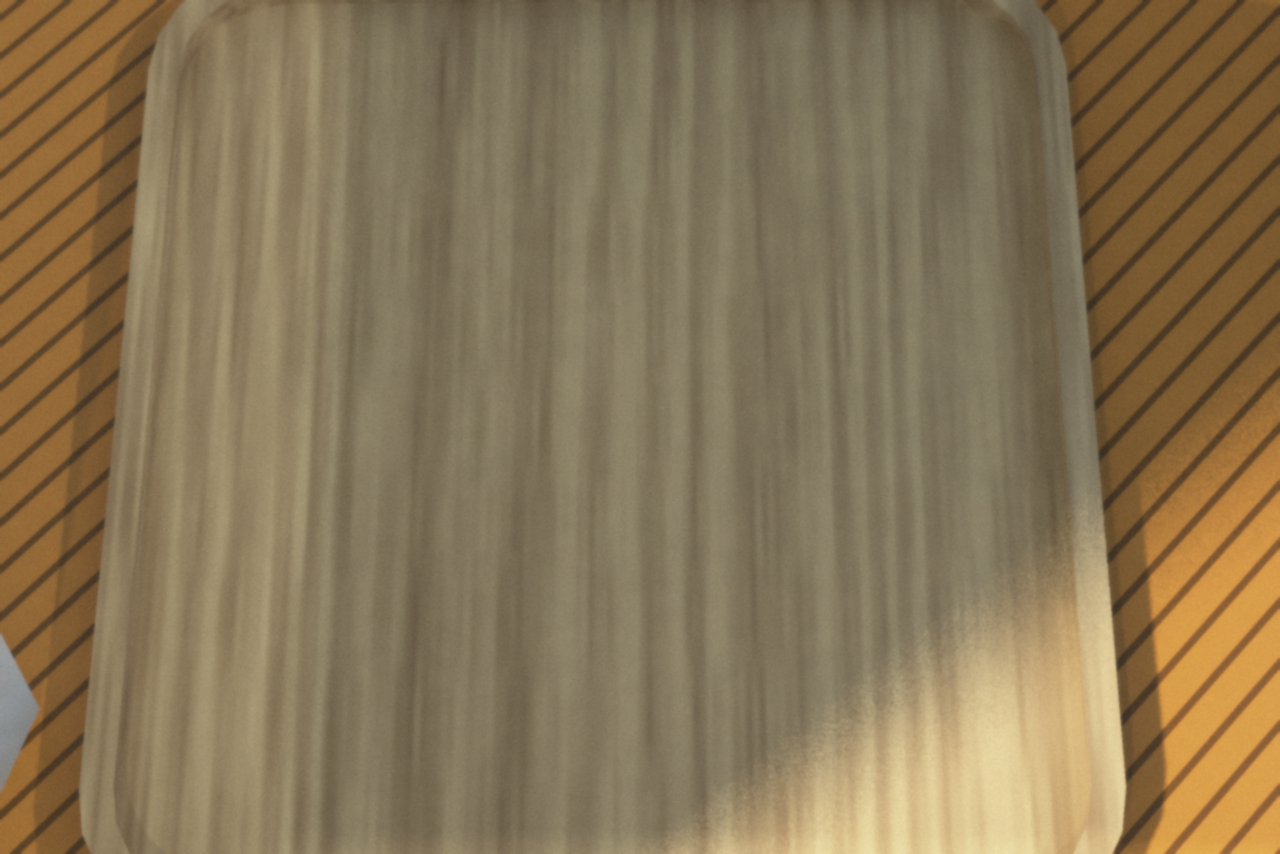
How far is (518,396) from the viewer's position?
26.36 inches

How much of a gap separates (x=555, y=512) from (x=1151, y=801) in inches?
5.87

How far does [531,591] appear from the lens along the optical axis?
25.45 inches

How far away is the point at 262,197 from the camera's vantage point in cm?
69.6

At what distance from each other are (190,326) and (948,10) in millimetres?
207

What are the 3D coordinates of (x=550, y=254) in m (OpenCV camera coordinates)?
(-0.022, -0.042, 0.688)

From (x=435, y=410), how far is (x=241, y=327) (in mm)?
52

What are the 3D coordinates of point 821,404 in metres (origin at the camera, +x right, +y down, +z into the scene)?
(0.043, -0.005, 0.668)

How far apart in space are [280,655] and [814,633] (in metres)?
0.120

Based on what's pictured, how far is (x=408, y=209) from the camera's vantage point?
69.4cm

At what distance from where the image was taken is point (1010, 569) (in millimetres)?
648

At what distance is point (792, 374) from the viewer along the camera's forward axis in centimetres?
67.2

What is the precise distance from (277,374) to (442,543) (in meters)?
0.060

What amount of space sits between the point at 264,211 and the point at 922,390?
6.53 inches

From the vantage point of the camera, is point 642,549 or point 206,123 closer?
point 642,549

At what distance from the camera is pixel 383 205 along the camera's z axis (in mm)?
694

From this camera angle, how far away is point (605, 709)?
24.92 inches

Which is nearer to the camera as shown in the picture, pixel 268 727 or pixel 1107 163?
pixel 268 727

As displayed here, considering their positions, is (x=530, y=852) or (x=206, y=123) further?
(x=206, y=123)

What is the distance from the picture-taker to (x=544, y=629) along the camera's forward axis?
64.2 cm

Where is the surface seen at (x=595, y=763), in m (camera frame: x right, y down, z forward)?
(-0.010, 0.074, 0.627)
